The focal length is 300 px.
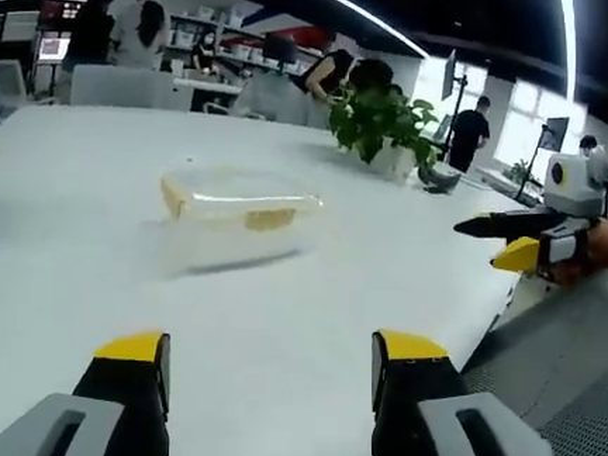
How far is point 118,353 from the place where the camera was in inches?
3.27

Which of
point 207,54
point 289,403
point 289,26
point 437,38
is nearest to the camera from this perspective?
point 289,403

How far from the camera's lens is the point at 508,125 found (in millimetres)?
4425

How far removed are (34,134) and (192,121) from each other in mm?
560

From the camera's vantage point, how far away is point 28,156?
0.373 meters

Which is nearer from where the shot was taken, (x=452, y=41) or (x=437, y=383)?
(x=437, y=383)

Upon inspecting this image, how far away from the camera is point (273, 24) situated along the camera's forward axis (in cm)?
494.2

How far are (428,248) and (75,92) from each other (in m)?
1.225

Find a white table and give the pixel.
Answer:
(26,276)

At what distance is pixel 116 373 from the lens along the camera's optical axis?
0.236ft

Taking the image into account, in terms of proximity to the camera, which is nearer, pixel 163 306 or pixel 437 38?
pixel 163 306

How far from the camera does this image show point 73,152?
45.0 cm

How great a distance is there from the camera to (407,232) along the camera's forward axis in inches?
21.76

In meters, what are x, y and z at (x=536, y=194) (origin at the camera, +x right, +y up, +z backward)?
(2.439, 0.254, -2.389)

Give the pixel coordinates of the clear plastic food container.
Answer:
[237, 217]

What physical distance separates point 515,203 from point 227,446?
1809 millimetres

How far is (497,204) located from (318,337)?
1.246 meters

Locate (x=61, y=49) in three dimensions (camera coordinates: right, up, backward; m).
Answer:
(-2.387, 1.686, -1.789)

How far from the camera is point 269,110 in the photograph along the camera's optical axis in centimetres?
262.7

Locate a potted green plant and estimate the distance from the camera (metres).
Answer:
(382,123), 0.803 metres
